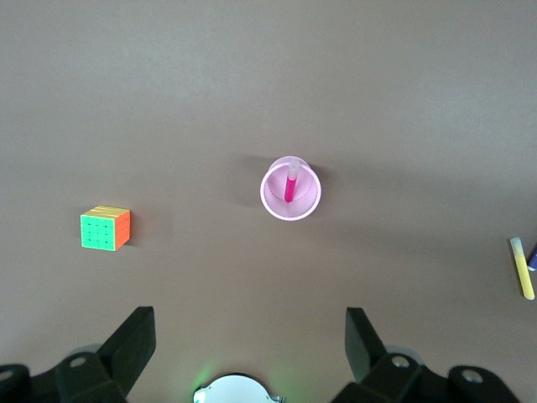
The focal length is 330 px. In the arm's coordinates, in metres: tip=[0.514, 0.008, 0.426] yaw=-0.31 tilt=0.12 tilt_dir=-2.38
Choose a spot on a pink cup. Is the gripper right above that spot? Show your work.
Pink cup: at (268, 202)
Where the gripper would land: (279, 193)
Gap right in the image ~ -0.014 m
Gap up in the image ~ -0.003 m
Image right, in the arm's axes = (cos(yaw), sin(yaw)) = (cos(-0.31), sin(-0.31)) = (0.952, -0.305)
Image up, in the arm's axes = (-sin(yaw), cos(yaw)) = (0.305, 0.952)
Move = gap right * image right + gap up * image up = -0.014 * (0.952, -0.305) + (-0.003) * (0.305, 0.952) = (-0.014, 0.001) m
Goal = tip + move = (0.514, 0.008) + (-0.014, 0.001) = (0.500, 0.009) m
Distance to move = sqrt((-0.014)**2 + 0.001**2) = 0.014 m
Lined up (within 0.02 m)? 0.014 < 0.02, so yes
